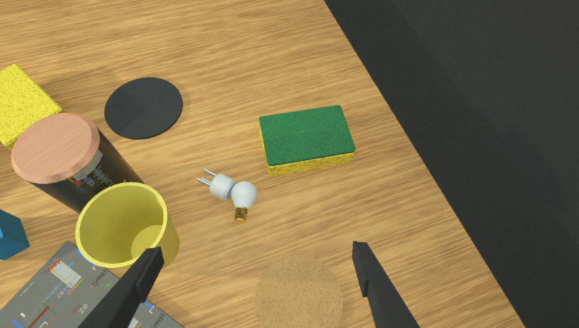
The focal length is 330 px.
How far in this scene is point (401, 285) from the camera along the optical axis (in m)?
0.341

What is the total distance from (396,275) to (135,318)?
0.850 feet

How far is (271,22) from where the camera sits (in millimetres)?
515

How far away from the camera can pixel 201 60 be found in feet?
1.549

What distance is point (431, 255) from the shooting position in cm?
35.6

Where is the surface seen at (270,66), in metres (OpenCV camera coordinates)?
(-0.028, -0.139, 0.472)

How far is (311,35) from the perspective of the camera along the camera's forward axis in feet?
1.656

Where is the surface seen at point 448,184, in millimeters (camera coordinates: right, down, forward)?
(299, 39, 623)

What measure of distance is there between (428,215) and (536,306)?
0.300 metres

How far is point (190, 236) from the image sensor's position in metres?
0.355

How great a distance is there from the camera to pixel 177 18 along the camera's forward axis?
0.510m

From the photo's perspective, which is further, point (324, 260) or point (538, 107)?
point (538, 107)

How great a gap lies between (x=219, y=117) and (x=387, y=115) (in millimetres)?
221

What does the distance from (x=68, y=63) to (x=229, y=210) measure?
0.320m

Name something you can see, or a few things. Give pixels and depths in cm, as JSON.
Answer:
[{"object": "coaster", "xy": [143, 108], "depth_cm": 42.5}, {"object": "cup", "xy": [125, 226], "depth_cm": 32.9}, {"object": "bulb", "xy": [243, 199], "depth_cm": 35.1}, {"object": "can", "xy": [69, 159], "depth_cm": 25.7}, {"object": "charger", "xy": [218, 185], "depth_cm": 35.6}, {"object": "sponge", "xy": [305, 140], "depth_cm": 37.9}]

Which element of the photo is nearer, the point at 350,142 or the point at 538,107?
the point at 350,142

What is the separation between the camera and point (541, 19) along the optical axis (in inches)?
14.84

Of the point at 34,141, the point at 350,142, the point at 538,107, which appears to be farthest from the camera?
the point at 538,107
